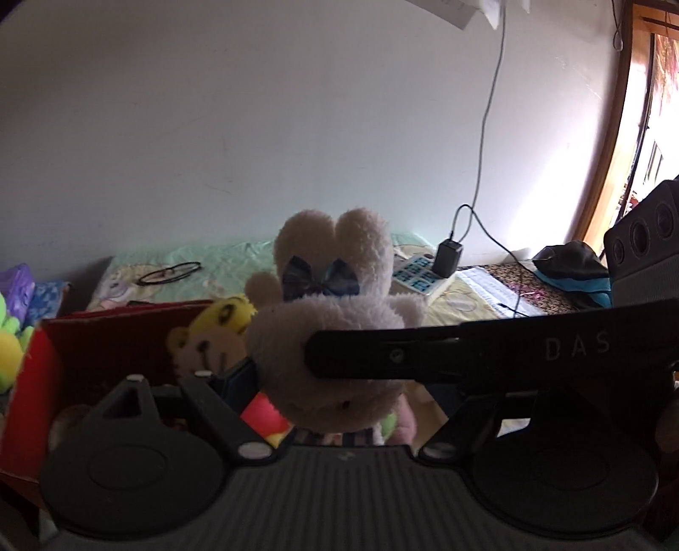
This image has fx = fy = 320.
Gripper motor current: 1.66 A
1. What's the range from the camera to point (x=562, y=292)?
96 centimetres.
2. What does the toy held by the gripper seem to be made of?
Soft, fluffy plush fabric.
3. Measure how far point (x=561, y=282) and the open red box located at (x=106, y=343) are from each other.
123 centimetres.
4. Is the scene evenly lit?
No, dim with bright light at the right.
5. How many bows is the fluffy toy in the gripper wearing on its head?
The toy is wearing one bow on its head.
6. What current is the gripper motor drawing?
The gripper motor is drawing 1.66 A.
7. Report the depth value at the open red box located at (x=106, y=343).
26 centimetres.
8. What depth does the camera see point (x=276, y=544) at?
4 centimetres.
